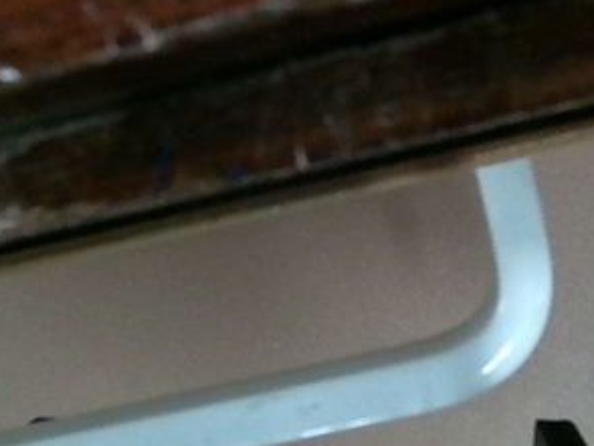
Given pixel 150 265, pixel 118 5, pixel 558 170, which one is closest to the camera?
pixel 118 5

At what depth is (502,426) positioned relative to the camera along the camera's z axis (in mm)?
259

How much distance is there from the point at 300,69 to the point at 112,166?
0.064 feet

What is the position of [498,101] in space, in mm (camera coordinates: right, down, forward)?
(18, -11, 68)

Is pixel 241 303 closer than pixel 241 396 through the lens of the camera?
No

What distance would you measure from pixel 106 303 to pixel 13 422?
54 mm

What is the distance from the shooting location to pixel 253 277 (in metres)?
0.270

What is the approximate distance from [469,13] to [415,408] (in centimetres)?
5.9

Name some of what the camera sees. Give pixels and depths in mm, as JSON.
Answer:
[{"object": "white bar handle", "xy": [306, 402], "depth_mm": 106}]

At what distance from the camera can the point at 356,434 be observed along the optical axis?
0.874ft

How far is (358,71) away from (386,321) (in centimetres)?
20.3

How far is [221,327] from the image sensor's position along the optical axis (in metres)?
0.272

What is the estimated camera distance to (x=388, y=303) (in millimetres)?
263

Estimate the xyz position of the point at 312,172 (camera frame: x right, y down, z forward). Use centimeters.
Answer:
(0.2, -0.5, 7.9)

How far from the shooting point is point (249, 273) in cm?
27.0

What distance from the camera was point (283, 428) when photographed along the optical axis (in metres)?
0.107

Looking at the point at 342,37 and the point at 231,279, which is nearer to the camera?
the point at 342,37

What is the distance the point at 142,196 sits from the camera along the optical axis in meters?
0.073
